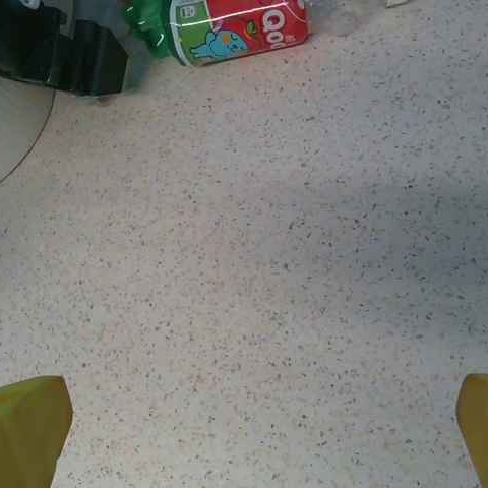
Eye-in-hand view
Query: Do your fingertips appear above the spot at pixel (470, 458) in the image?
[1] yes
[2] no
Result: [1]
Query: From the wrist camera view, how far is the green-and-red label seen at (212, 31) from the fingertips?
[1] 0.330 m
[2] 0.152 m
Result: [1]
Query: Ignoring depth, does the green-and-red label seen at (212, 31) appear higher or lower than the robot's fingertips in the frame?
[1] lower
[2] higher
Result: [2]
